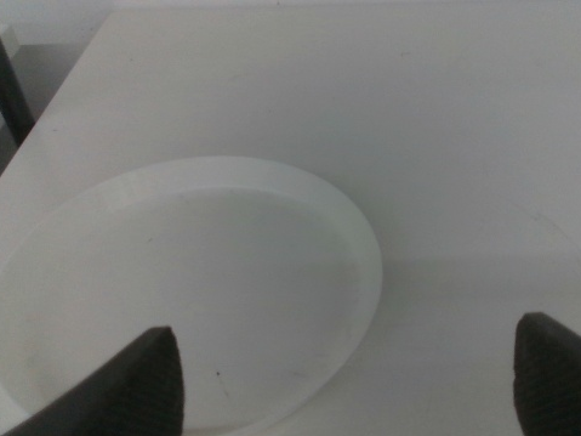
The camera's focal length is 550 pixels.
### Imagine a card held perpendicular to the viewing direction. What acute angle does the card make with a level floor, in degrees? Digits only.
50

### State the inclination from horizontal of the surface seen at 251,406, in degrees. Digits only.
2

